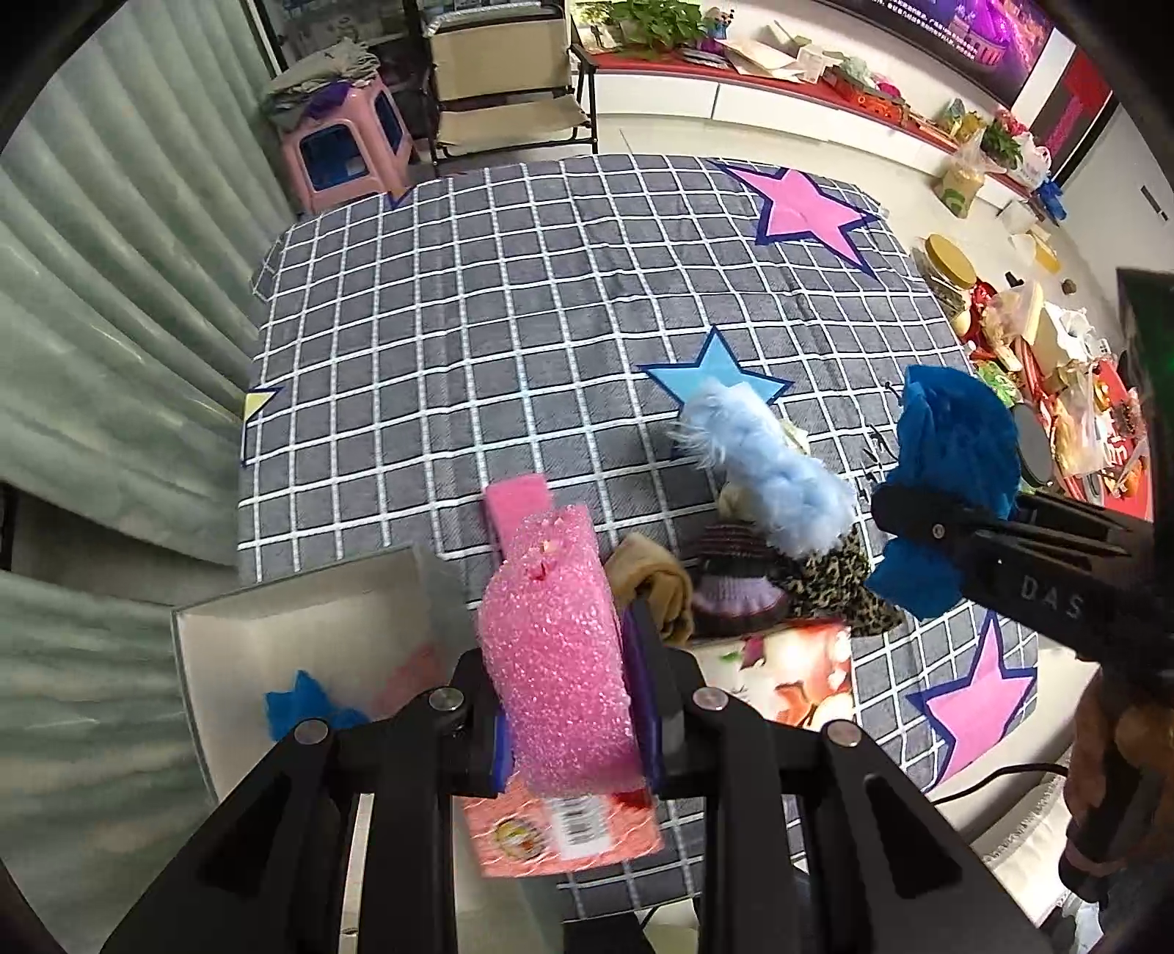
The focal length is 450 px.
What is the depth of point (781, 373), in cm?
36.4
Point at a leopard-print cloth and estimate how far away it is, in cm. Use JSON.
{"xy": [836, 580], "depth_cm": 28.0}
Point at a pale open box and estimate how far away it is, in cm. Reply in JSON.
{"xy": [220, 632], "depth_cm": 25.6}
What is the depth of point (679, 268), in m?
0.390
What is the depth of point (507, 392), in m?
0.354
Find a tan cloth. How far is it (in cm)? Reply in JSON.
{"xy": [653, 580], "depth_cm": 25.0}
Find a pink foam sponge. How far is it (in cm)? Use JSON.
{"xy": [554, 654], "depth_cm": 7.4}
